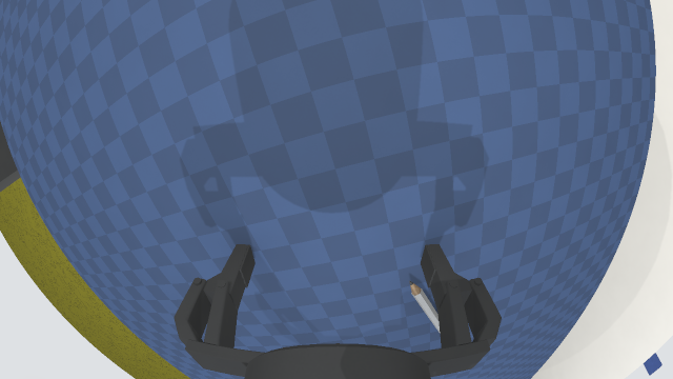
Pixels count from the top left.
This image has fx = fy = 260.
Input: I'd like the distance from the camera to the pencil located at (425,304). (in millimetres) Answer in a sentence.
Output: Its depth is about 172 mm.
Input: distance camera the point at (344,4)
(in millimetres) Tell me briefly.
Output: Somewhere near 93 mm.
Input: I need to know which of the point at (434,119) and the point at (346,304) is farther from the camera. Answer in a sentence.
Output: My answer is the point at (346,304).
Input: what depth is the point at (546,16) at
(in millimetres) Answer in a sentence.
Output: Its depth is about 85 mm.
Input: Depth of the point at (326,43) from the viewer, in millimetres? Answer in a sentence.
Output: The camera is 102 mm from the point at (326,43).
